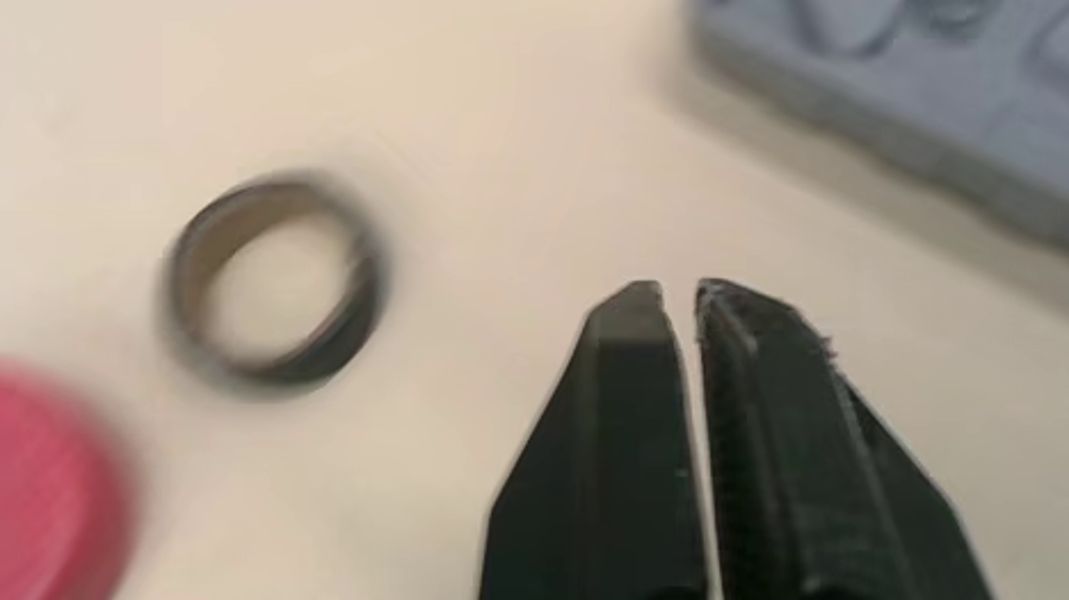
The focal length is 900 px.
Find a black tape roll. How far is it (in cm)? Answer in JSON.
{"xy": [259, 208], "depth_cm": 18.3}
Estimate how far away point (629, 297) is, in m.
0.091
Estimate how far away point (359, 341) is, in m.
0.173
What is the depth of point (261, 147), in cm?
19.7
